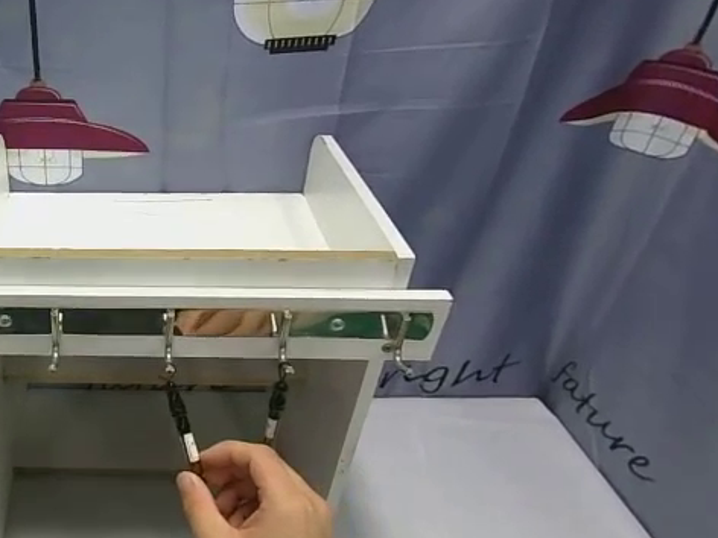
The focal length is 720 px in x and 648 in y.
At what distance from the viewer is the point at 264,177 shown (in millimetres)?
741

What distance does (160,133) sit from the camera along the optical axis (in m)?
0.687

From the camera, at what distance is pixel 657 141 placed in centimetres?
87.1

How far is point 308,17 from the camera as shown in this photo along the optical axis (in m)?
0.656

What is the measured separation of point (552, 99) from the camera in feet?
2.677

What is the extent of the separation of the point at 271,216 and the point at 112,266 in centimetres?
27.0

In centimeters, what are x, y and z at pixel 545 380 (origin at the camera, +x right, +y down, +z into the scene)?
(22.1, 15.7, 104.8)

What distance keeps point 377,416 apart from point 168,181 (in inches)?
17.18

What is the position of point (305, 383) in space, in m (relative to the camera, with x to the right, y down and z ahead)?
(-0.051, 0.129, 0.758)

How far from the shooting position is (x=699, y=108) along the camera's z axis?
0.818 meters

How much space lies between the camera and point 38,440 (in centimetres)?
77.0

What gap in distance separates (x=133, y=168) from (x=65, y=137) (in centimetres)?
7.7

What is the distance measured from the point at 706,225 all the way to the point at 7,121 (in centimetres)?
66.2

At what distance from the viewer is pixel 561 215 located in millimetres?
918

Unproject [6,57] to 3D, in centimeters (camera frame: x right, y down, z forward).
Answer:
(-30.5, -21.7, 59.9)

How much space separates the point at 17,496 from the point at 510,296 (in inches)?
24.41

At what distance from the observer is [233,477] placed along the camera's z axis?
0.487m

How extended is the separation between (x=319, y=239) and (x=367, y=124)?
138 mm
